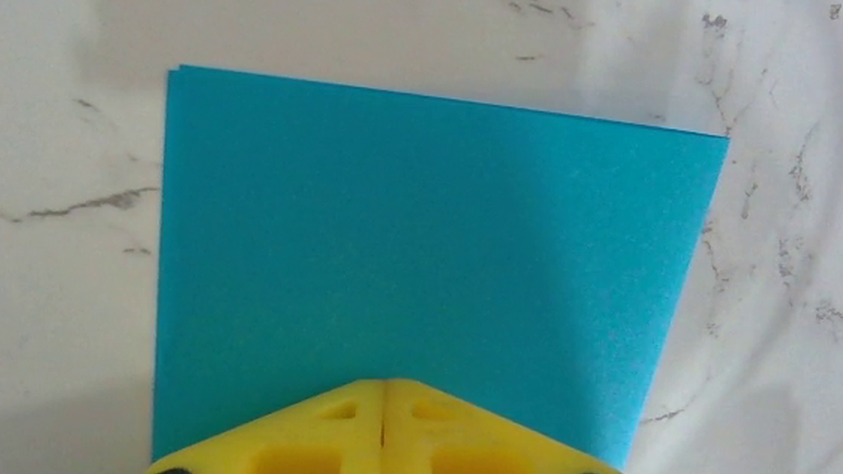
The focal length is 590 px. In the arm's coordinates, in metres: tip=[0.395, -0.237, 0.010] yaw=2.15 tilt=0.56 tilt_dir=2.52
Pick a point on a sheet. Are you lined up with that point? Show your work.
Sheet: pixel (441, 261)
Where the gripper would land: (383, 411)
Error right in the picture ≈ 0.007 m
Error up in the picture ≈ 0.027 m
Picture right, in the arm's axes = (cos(yaw), sin(yaw)) = (cos(2.15), sin(2.15)) = (-0.547, 0.837)
Picture up, in the arm's axes = (-sin(yaw), cos(yaw)) = (-0.837, -0.547)
Move = error right * picture right + error up * picture up = 0.007 * (-0.547, 0.837) + 0.027 * (-0.837, -0.547) = (-0.026, -0.009) m
New position = tip + move = (0.395, -0.237) + (-0.026, -0.009) = (0.369, -0.246) m
Distance to move = sqrt((-0.026)^2 + (-0.009)^2) = 0.028 m
Lined up (within 0.02 m)? 0.028 >= 0.02, so no
